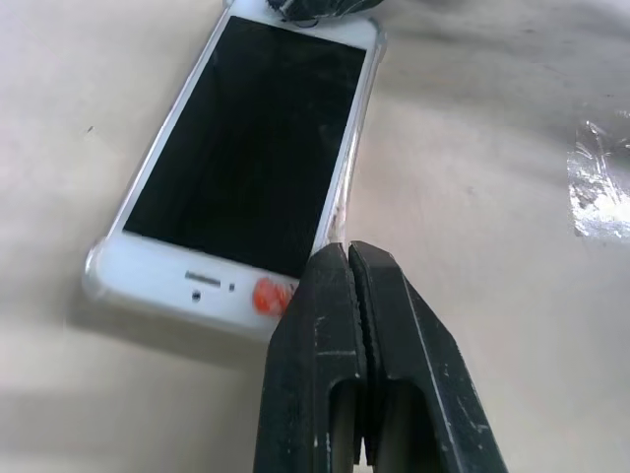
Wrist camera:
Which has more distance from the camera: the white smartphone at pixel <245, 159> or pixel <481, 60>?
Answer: Pixel <481, 60> is the farther one.
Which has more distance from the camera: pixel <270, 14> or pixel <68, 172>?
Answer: Pixel <270, 14> is the farther one.
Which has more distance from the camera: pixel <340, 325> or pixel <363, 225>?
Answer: Pixel <363, 225> is the farther one.
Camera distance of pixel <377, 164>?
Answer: Around 12.1 cm.
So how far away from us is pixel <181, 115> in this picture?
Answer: The depth is 11.6 cm.
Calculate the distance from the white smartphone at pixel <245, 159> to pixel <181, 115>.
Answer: Approximately 2.6 cm.
